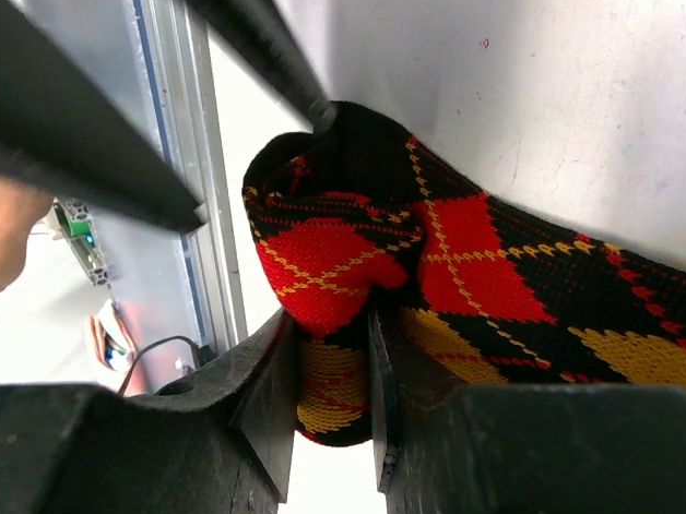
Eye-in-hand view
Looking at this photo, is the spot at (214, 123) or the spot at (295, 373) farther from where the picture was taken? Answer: the spot at (214, 123)
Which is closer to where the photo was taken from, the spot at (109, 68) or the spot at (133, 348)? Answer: the spot at (109, 68)
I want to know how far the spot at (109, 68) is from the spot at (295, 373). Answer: 349 mm
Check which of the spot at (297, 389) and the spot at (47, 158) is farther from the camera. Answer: the spot at (297, 389)
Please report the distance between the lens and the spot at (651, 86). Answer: 79 mm
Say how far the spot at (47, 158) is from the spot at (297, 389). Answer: 87 mm
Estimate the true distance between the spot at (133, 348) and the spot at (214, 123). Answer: 589 mm
